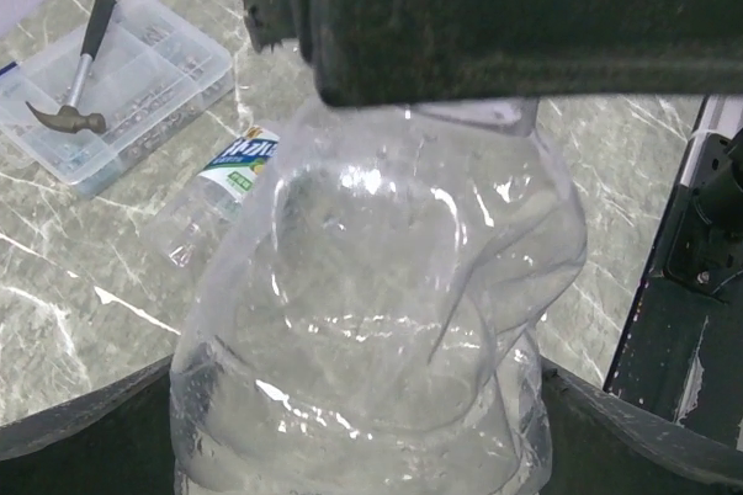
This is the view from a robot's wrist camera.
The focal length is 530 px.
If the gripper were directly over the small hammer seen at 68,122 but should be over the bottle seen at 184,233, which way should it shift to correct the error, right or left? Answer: right
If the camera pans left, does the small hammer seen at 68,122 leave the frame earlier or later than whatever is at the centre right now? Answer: later
